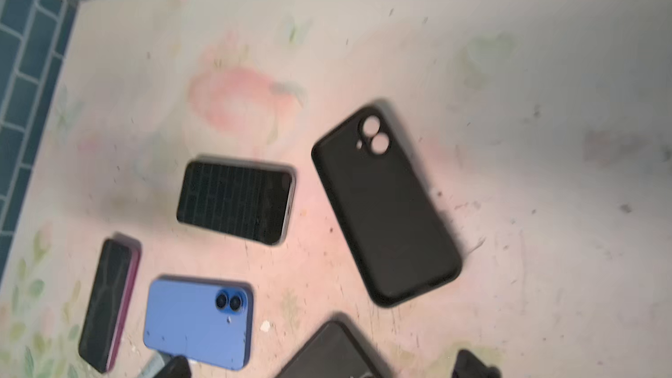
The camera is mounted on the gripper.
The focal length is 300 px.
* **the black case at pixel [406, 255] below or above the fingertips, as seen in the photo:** above
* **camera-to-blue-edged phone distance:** 31.7 cm
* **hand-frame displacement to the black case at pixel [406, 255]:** right by 7.2 cm; down by 5.7 cm; forward by 12.9 cm
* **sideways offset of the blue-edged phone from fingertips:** left by 12.2 cm
